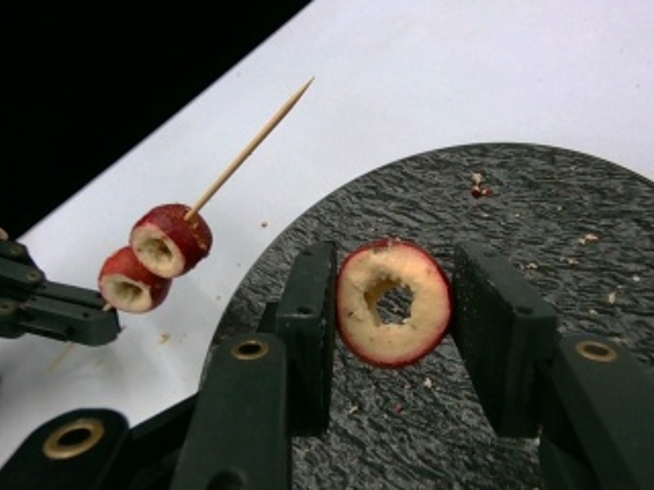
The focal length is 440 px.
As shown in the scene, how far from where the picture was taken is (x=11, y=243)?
0.259m

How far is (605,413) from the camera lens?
52 millimetres

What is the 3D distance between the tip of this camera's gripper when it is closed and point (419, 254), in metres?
0.012

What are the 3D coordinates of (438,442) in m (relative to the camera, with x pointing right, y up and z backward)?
(0.039, -0.070, -0.153)

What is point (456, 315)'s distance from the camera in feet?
0.336

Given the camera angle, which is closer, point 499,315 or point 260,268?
point 499,315

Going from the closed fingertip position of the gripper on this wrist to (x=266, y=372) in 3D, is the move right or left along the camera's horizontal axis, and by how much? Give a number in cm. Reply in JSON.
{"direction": "left", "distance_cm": 2.5}

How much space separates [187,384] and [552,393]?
0.683 ft

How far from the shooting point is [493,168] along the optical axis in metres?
0.207

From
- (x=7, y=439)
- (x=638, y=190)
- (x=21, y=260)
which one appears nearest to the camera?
(x=638, y=190)

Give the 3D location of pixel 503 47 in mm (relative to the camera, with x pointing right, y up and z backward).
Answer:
(123, 137, -298)

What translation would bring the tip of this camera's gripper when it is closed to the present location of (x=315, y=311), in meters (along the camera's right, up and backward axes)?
(-0.018, -0.003, 0.036)

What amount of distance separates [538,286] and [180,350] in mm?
192

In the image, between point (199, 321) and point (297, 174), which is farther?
point (297, 174)

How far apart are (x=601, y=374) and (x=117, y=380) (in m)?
0.266

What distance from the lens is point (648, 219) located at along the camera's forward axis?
0.156 metres

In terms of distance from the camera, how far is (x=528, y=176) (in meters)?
0.196

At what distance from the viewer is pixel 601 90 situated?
0.762 ft

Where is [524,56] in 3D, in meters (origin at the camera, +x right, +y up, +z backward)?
(0.130, 0.125, -0.283)

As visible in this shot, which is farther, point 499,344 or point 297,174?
point 297,174

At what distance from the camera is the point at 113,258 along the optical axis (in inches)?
7.93

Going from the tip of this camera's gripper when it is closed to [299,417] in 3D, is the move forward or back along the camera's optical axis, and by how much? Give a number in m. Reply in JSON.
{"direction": "back", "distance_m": 0.035}

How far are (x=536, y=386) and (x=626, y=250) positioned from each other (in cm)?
11.6

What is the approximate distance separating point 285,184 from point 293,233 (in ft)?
0.272

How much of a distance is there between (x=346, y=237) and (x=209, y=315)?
9.7 cm

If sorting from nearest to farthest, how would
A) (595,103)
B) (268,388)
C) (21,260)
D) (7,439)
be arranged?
(268,388), (595,103), (21,260), (7,439)

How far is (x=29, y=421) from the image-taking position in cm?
27.7
